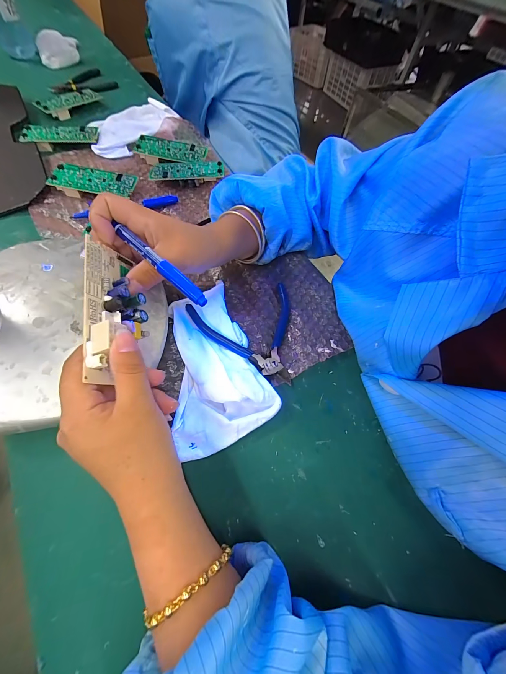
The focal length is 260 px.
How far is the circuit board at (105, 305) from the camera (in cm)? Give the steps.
Edges: (89, 234), (87, 384)
Physical size across the line of sight ≈ 10.8 cm
Apparent size = √((89 - 87)² + (384 - 234)²) = 150 px
Depth = focal length · physical size / apparent size = 260 · 10.8 / 150 = 18.7 cm
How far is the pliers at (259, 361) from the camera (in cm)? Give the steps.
Edges: (186, 310), (289, 310)
Physical size across the line of sight ≈ 10.8 cm
Apparent size = 289 - 186 = 103 px
Depth = focal length · physical size / apparent size = 260 · 10.8 / 103 = 27.3 cm
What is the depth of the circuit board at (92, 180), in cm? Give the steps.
Edges: (51, 175), (134, 189)
Physical size across the line of sight ≈ 12.0 cm
Apparent size = √((134 - 51)² + (189 - 175)²) = 84 px
Depth = focal length · physical size / apparent size = 260 · 12.0 / 84 = 37.1 cm
